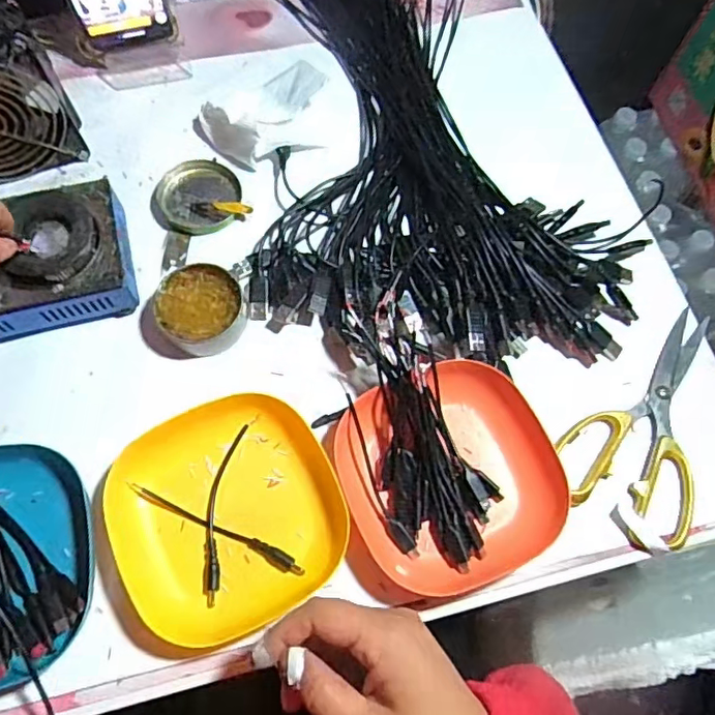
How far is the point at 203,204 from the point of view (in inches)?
18.62

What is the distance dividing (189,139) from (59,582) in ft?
1.187

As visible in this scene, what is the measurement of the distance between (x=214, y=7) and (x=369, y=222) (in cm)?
29.3

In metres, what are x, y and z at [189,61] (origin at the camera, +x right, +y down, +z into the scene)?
(-0.153, -0.270, 0.529)

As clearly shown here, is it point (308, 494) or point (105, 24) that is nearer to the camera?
point (308, 494)

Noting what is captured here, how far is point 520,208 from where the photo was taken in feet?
1.523

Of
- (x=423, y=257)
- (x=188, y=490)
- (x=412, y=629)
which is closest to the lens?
(x=412, y=629)

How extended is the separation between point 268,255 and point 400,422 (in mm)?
171

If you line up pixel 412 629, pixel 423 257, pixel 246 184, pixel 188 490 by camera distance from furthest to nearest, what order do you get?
pixel 246 184 > pixel 423 257 > pixel 188 490 > pixel 412 629

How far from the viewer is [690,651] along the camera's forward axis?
428mm

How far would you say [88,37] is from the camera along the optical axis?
19.65 inches

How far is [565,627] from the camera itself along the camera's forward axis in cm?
50.9

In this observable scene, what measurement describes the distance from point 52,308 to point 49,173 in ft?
0.487

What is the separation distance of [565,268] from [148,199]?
0.339 m

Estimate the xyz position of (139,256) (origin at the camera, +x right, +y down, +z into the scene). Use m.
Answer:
(-0.173, -0.080, 0.459)

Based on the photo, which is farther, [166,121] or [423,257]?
[166,121]

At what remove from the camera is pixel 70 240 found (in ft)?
1.320

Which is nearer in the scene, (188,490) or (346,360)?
(188,490)

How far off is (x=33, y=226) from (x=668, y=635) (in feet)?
1.823

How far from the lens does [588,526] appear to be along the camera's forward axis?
0.413 meters

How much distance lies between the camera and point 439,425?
0.396 m

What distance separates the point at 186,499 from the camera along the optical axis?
0.389m

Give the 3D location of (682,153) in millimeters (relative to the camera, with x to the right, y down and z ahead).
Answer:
(466, -292, 831)
